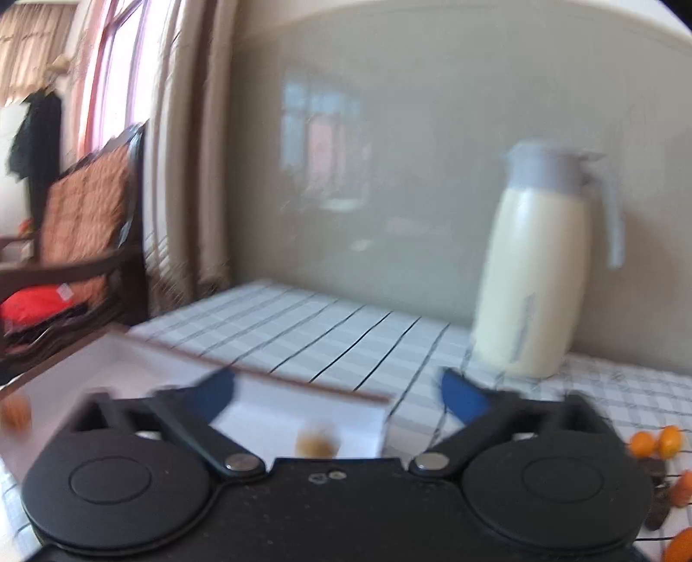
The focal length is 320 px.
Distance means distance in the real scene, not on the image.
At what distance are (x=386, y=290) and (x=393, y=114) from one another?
29.9 centimetres

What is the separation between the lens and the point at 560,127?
336 millimetres

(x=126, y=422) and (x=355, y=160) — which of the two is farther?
(x=355, y=160)

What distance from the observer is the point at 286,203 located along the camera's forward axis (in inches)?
23.99

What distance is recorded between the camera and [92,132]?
129.8 cm

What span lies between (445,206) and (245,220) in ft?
1.392

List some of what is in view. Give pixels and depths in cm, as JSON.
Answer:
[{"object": "jug", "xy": [536, 276], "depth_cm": 29.9}]

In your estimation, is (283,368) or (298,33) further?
(298,33)

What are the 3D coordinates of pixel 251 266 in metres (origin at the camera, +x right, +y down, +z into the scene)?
(-0.193, -0.058, 0.694)

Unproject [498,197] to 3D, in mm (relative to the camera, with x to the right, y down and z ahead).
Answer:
(234, -140, 418)

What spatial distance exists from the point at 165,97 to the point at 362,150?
0.437 meters

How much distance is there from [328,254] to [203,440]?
53.7 cm

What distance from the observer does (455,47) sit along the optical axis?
37.5 cm

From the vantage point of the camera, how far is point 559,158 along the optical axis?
26.3cm

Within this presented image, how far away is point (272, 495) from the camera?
0.156 feet

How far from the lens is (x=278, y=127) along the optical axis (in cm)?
57.7

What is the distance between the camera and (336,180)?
21.48 inches

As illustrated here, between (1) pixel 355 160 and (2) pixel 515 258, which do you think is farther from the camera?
(1) pixel 355 160
